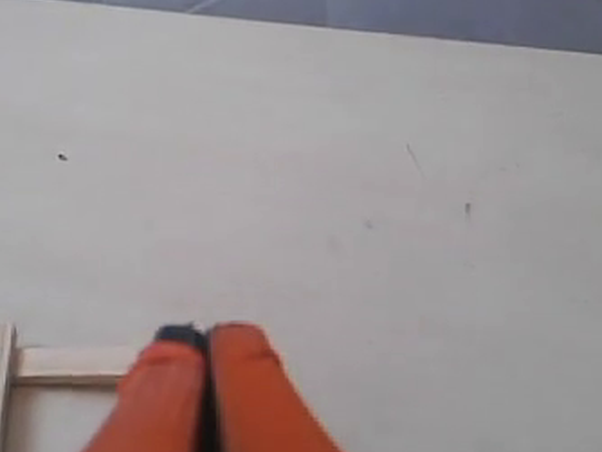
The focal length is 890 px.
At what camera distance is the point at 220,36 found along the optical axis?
2.215 feet

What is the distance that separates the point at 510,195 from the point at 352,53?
0.591ft

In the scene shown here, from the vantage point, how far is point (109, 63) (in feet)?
2.144

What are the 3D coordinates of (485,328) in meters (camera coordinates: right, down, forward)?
(0.091, 0.051, 0.463)

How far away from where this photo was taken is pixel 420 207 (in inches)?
20.79

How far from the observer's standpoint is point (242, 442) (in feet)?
0.292

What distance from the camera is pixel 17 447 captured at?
0.418 meters

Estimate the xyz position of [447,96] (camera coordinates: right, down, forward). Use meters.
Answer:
(0.099, -0.088, 0.608)

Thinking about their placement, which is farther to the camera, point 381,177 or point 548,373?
point 381,177

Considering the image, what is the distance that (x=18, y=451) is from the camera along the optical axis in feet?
1.367

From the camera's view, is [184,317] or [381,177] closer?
[184,317]

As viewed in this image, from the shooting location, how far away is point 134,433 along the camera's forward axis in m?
0.088

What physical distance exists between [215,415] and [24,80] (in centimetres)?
59.2

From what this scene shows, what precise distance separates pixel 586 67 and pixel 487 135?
4.19 inches

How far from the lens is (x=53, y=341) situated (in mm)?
462

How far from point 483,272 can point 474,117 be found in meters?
0.138

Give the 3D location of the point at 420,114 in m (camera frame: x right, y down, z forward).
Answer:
(0.079, -0.074, 0.594)

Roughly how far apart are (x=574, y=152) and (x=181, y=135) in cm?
24.6

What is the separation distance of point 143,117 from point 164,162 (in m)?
0.054

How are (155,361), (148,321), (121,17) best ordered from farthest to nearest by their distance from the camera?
(121,17), (148,321), (155,361)

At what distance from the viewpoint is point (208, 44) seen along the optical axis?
26.26 inches

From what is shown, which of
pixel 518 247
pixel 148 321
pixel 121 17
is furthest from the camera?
pixel 121 17

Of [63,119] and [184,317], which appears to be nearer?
[184,317]
